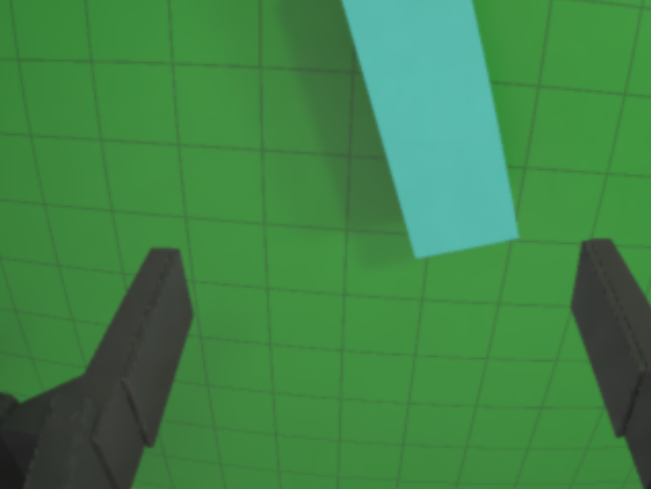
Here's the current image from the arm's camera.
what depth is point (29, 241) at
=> 32.0cm
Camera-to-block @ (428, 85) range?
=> 22.2cm
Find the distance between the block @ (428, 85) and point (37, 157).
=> 18.2cm
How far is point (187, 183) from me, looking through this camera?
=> 29.0cm
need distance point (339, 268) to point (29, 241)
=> 15.7cm
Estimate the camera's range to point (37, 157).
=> 29.1cm
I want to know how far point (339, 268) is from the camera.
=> 30.7cm
